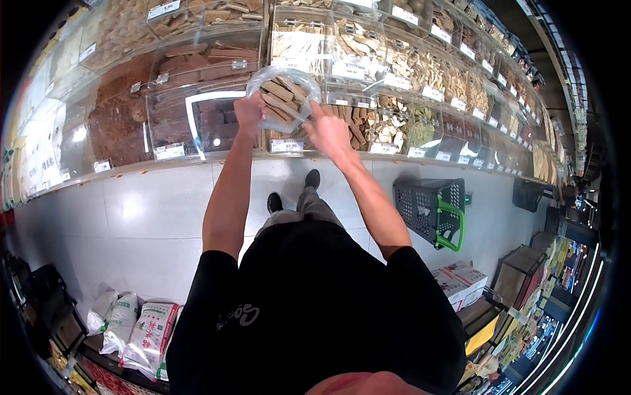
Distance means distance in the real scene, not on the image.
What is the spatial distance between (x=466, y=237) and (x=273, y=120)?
2890mm

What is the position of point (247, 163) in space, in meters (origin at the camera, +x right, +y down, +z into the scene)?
(-0.122, -0.093, 0.406)

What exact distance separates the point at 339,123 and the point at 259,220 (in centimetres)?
112.9

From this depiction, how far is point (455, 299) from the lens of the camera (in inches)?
57.39

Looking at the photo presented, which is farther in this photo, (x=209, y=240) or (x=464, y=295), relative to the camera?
(x=464, y=295)

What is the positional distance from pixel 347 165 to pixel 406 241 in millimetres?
200

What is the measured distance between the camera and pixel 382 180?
5.199 feet

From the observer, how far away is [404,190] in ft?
4.399

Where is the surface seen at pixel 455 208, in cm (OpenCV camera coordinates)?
(76.5, 0.2, 82.1)

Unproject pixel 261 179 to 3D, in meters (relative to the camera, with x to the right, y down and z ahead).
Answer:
(-0.292, -0.196, 1.335)

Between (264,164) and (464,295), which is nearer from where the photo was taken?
(264,164)

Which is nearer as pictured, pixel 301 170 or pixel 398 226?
pixel 398 226

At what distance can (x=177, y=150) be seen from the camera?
0.487m

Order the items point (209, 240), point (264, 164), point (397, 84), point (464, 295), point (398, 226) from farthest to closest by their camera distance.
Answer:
point (464, 295)
point (264, 164)
point (397, 84)
point (398, 226)
point (209, 240)

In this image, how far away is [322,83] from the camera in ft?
1.790

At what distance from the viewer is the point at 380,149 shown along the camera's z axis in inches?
25.92

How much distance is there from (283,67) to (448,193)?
4.873 feet

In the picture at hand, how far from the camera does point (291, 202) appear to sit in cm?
143.8

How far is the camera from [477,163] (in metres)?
0.766

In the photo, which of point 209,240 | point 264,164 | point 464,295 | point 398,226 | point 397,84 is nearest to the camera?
point 209,240

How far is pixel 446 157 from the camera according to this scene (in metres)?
0.723

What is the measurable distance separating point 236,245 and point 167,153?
39.5 cm

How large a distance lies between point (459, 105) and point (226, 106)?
2.811ft
